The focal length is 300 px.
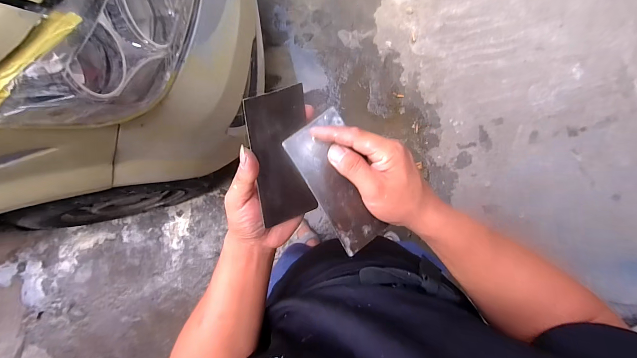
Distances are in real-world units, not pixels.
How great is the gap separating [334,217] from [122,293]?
1590 mm

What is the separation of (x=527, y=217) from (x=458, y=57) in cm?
79.6

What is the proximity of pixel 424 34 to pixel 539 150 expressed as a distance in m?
0.753

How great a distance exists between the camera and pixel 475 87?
4.528 ft

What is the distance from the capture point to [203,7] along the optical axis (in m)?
0.638

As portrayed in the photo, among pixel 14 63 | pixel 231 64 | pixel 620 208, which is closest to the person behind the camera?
pixel 14 63

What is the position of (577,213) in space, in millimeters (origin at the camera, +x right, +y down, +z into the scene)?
(1101, 146, 1265)

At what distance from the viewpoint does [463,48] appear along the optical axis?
1.412 m

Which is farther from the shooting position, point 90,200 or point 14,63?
point 90,200

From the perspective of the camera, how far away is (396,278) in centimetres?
33.0

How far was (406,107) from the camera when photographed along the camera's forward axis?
1450 millimetres

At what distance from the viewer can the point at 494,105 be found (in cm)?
135.1

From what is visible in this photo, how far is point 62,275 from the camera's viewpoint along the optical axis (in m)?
1.463

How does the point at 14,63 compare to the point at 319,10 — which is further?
the point at 319,10

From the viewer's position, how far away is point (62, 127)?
485 mm

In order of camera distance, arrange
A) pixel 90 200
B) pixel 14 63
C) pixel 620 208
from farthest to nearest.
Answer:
pixel 620 208 > pixel 90 200 > pixel 14 63

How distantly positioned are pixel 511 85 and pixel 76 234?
7.130 ft

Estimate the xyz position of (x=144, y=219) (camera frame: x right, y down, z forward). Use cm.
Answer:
(-84.4, 19.5, 144.7)

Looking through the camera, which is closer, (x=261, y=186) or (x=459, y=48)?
(x=261, y=186)

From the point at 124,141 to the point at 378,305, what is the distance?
0.590 metres

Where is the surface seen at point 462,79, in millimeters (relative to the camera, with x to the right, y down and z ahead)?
(681, -473, 1407)

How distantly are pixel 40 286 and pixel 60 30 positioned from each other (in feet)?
5.558

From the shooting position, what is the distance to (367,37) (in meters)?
1.506
